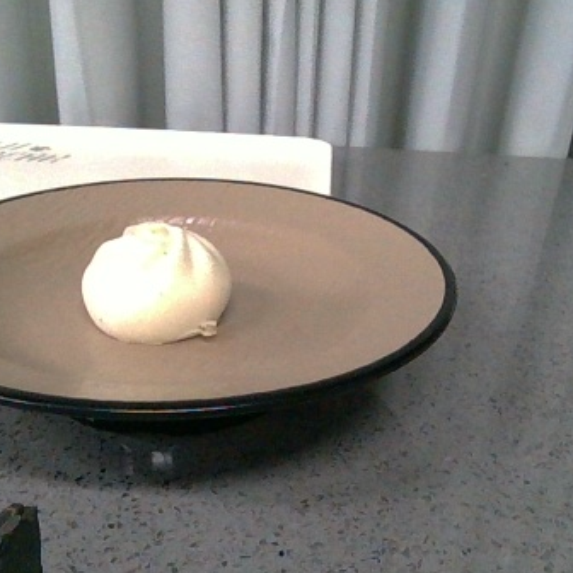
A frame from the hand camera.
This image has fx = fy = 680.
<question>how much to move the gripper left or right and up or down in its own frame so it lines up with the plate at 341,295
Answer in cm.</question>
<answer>Right by 3.2 cm, then down by 4.6 cm.</answer>
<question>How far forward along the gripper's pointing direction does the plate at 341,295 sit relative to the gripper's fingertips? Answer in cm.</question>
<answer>Around 18.9 cm.</answer>
